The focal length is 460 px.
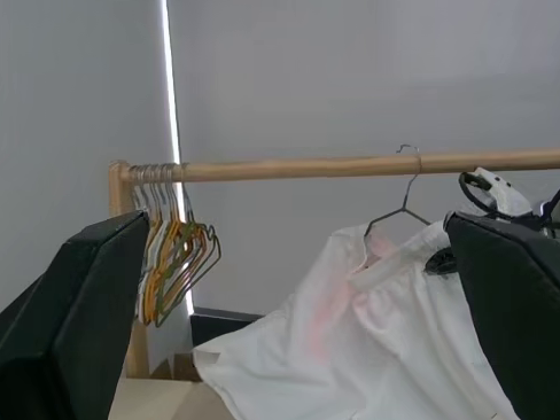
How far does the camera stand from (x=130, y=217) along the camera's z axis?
96 mm

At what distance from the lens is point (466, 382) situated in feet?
1.674

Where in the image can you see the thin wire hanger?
[403, 208]

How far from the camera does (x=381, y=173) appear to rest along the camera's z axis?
0.598 m

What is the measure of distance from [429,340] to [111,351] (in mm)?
522

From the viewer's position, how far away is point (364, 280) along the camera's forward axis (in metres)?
0.598

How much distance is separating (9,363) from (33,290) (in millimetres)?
13

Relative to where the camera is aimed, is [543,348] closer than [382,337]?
Yes

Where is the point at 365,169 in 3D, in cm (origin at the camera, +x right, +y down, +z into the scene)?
(11.0, -5.3, 59.4)

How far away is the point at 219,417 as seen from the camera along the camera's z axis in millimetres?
587

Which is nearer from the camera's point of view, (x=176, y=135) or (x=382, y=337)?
(x=382, y=337)

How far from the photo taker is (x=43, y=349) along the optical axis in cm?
5.9

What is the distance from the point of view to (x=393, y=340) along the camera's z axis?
56.4cm

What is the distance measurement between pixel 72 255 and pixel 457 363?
1.716 feet

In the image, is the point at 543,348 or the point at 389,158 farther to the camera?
the point at 389,158

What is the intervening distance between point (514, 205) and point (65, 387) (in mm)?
458

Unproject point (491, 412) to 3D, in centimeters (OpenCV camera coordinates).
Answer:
(22.5, 21.6, 49.2)

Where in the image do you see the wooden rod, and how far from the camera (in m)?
(323, 169), 0.611 m

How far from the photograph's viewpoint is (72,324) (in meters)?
0.065
